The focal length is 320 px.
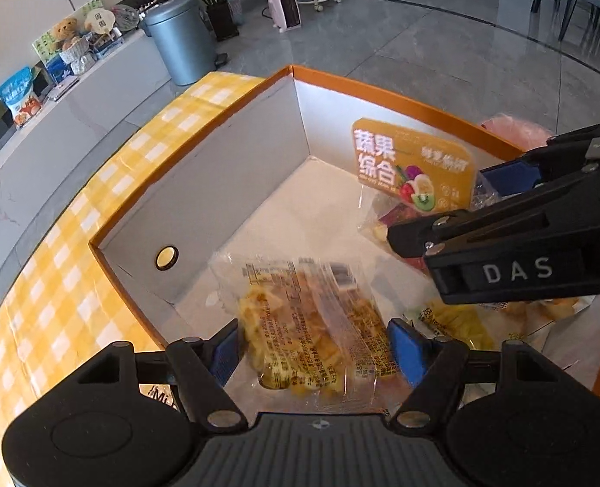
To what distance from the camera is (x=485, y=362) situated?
8.1cm

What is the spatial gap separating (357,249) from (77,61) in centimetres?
149.1

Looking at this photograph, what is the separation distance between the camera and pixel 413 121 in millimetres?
204

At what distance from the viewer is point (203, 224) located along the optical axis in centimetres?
24.5

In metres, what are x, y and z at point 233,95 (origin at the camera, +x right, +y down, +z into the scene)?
(-0.091, -0.199, 0.397)

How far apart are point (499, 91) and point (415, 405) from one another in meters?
1.266

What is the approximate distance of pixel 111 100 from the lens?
3.706 ft

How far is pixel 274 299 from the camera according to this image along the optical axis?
136 millimetres

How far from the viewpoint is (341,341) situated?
0.131 metres

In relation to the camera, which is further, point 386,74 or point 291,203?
point 386,74

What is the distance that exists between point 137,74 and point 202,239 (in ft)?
4.402

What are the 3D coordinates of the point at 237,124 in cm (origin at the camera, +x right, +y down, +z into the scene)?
(-4.8, -9.0, 23.0)

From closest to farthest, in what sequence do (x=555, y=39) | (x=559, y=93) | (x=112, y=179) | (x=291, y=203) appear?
1. (x=291, y=203)
2. (x=112, y=179)
3. (x=559, y=93)
4. (x=555, y=39)

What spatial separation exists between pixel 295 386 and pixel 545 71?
1.614 meters

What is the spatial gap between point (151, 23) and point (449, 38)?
1314mm

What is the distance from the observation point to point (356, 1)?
151.9 centimetres

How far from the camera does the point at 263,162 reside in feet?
0.873

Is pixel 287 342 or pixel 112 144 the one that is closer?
pixel 287 342

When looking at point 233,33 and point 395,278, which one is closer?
point 395,278

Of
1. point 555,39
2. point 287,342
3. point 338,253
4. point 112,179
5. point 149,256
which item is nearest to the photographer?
point 287,342

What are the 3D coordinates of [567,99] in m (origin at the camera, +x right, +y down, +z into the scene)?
(1.076, -0.601, 0.874)

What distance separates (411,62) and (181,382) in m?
1.330

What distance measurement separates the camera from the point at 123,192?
34.3 centimetres
